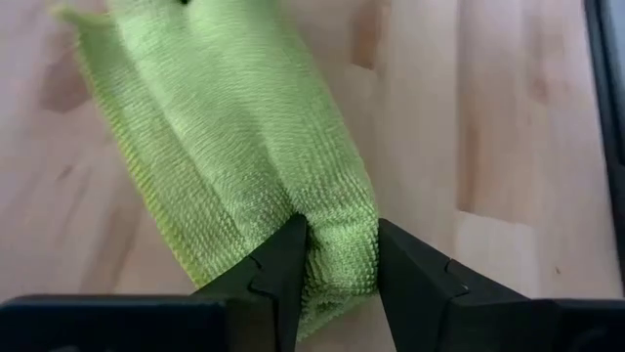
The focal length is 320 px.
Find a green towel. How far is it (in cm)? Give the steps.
Position in the image: (213, 98)
Edge pixels: (141, 191), (332, 102)
Span in the image = sqrt((332 - 141)^2 + (191 - 102)^2) = 211 px
Real span ≈ 6.6 cm
Distance = focal length * real span / span in the image = 320 * 6.6 / 211 = 10.0 cm
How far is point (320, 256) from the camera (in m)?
0.096
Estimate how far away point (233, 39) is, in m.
0.104
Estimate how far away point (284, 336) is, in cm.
6.8
